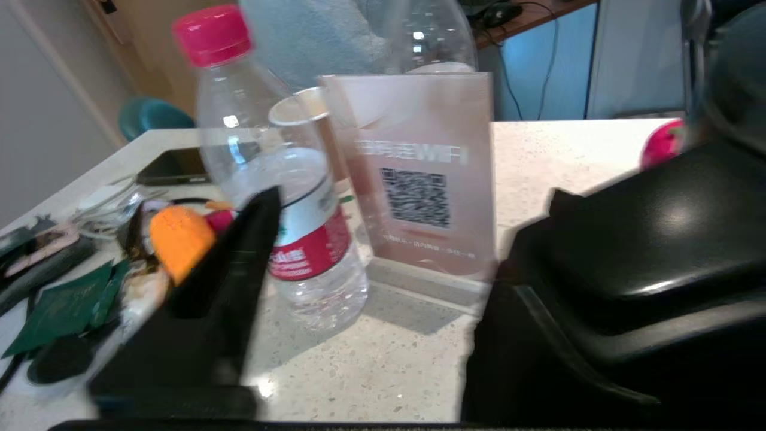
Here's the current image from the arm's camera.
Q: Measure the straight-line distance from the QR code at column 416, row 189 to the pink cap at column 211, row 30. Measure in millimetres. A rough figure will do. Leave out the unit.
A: 139
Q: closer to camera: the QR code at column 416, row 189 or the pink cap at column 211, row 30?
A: pink cap
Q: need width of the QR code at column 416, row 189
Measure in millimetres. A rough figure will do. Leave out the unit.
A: 43
